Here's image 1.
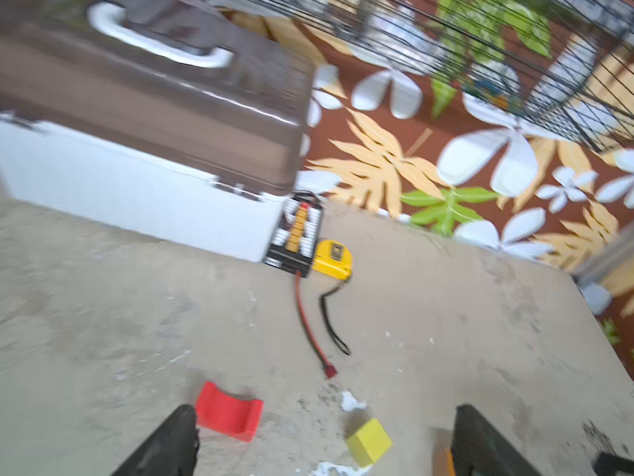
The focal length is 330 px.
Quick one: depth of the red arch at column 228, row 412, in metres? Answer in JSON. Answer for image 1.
{"answer_m": 0.326}
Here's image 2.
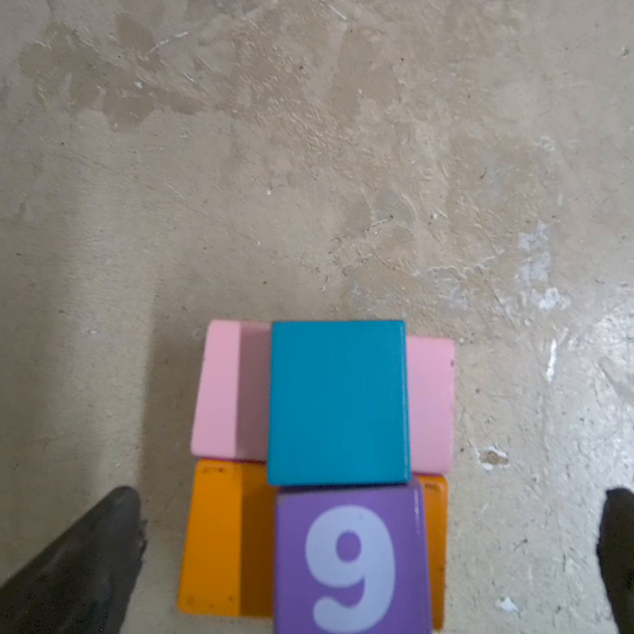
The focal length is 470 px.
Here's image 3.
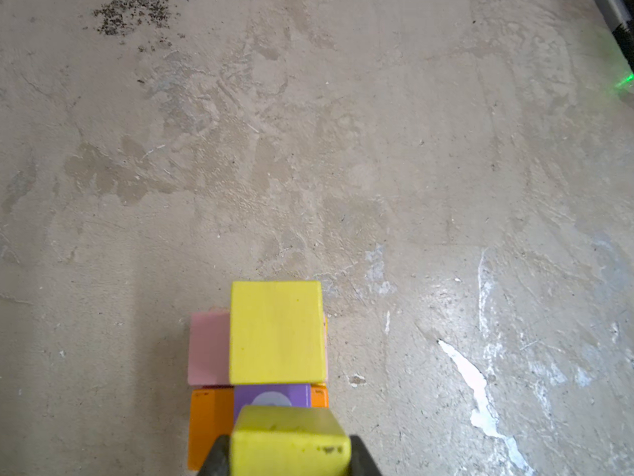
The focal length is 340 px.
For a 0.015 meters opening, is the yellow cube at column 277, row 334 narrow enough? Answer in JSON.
{"answer": false}
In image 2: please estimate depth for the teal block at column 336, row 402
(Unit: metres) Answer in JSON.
{"answer_m": 0.095}
